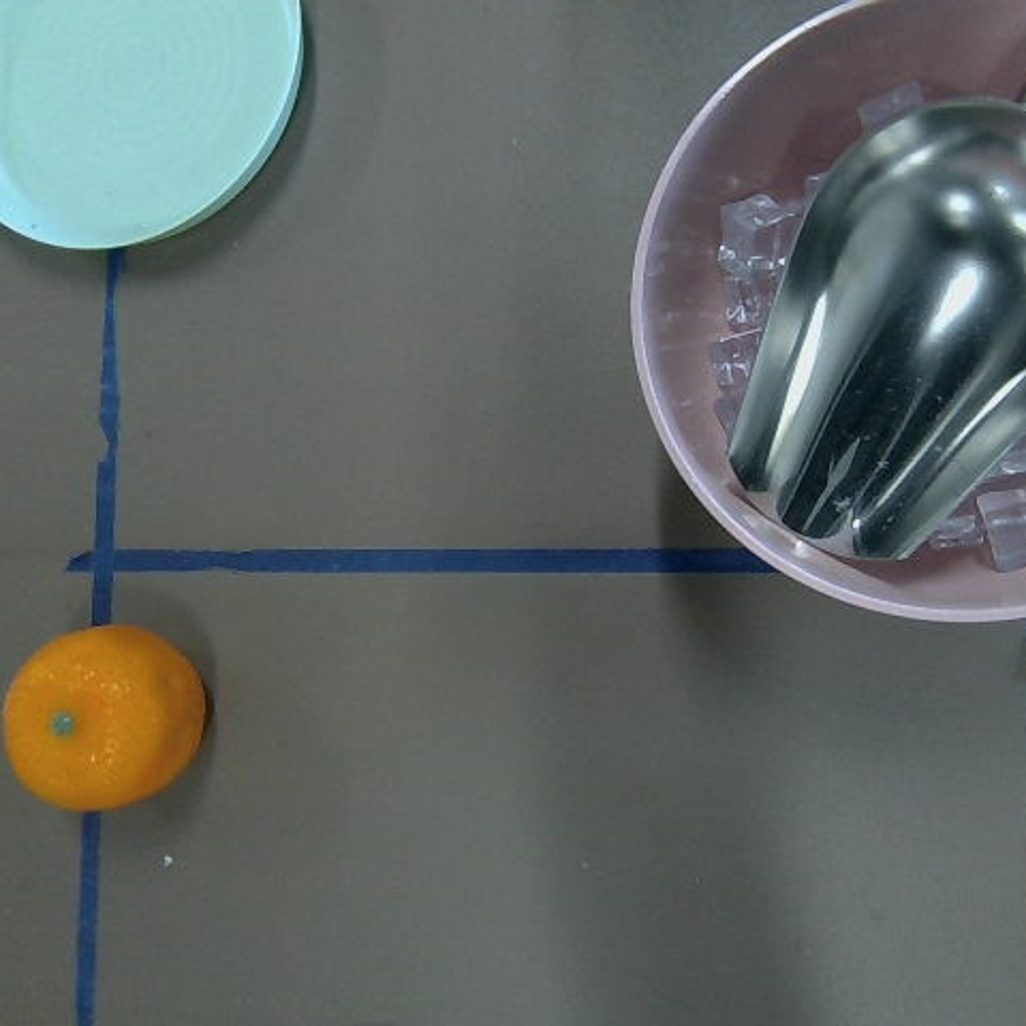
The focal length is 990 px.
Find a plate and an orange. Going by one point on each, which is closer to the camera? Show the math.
Plate: pixel (97, 122), depth ≈ 46.0 cm
Orange: pixel (103, 717), depth ≈ 38.6 cm
Compare the depths: 38.6 < 46.0
Closer: orange
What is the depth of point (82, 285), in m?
0.460
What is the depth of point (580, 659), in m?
0.411
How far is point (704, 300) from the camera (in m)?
0.362
